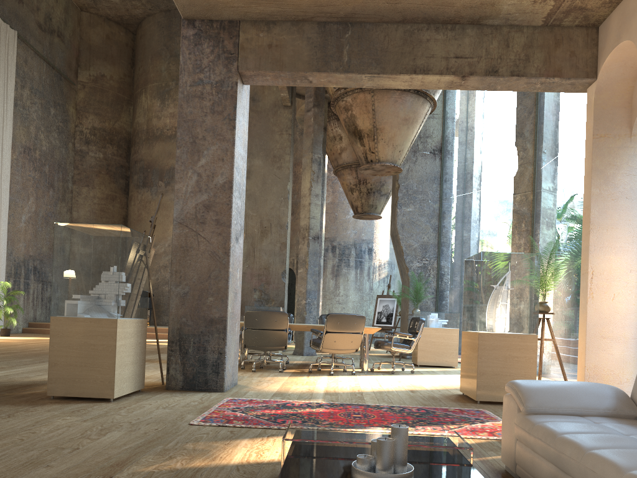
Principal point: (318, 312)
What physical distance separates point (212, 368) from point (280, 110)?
8773 mm

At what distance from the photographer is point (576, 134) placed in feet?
45.7

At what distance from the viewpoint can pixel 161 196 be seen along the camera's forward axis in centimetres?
602

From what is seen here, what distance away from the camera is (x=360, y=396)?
5706mm

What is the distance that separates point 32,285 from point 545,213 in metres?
21.1

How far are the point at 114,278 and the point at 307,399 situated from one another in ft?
82.2

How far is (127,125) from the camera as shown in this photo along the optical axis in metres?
21.0

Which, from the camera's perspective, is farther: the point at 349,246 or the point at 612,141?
the point at 349,246

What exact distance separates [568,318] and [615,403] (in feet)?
86.5

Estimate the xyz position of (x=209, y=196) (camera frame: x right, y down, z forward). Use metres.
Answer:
(-1.13, -1.20, 5.65)

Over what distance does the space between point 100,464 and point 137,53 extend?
2138cm

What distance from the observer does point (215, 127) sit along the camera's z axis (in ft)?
18.6

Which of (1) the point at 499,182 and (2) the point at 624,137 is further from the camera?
(1) the point at 499,182

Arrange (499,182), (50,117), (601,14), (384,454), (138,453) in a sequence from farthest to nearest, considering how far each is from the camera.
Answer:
(50,117)
(499,182)
(601,14)
(138,453)
(384,454)

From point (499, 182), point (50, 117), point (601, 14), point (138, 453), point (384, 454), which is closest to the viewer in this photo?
point (384, 454)

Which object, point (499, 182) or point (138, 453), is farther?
point (499, 182)

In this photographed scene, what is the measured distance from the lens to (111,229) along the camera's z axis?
38.5 m

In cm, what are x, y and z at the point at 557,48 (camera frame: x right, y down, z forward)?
(242, -268, 554)

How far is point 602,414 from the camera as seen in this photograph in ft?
8.71

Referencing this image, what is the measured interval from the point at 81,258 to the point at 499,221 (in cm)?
3104

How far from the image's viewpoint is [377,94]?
31.3 feet

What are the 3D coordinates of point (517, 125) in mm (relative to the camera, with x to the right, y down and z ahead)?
(3633, -3416, 9963)

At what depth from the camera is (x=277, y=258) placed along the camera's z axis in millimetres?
12606
